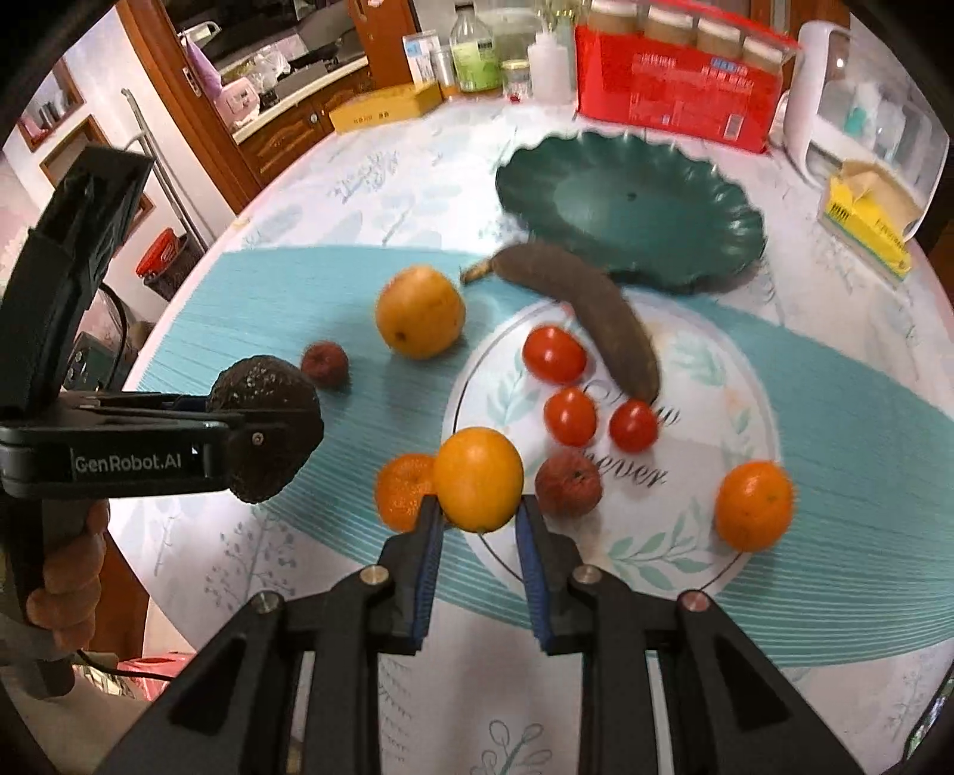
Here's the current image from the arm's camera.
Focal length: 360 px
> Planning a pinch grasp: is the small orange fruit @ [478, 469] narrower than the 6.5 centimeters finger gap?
yep
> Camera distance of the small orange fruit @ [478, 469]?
Depth: 10.6 centimeters.
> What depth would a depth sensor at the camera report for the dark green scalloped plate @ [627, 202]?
I'd estimate 26.2 centimeters.
